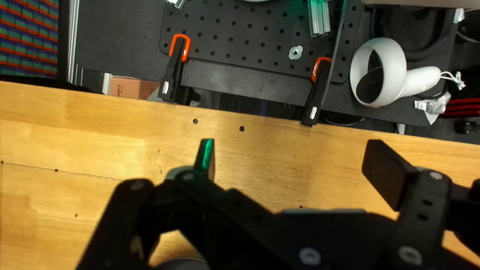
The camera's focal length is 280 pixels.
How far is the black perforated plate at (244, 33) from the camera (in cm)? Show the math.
Physical size ≈ 28.6 cm
Edges: (160, 38), (335, 38)
Size in the image = 335 - 160 = 175 px
Depth = focal length × physical size / size in the image = 280 × 28.6 / 175 = 45.8 cm
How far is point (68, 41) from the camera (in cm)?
107.1
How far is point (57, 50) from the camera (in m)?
1.05
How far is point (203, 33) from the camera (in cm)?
45.5
